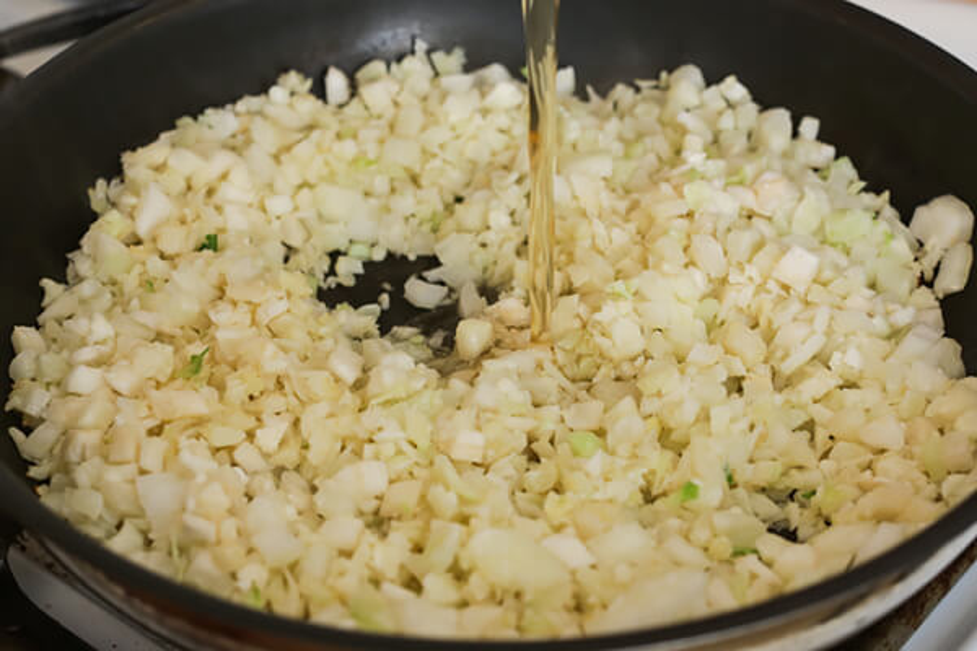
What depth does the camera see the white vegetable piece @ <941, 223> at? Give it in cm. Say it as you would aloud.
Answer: Forty-one centimetres
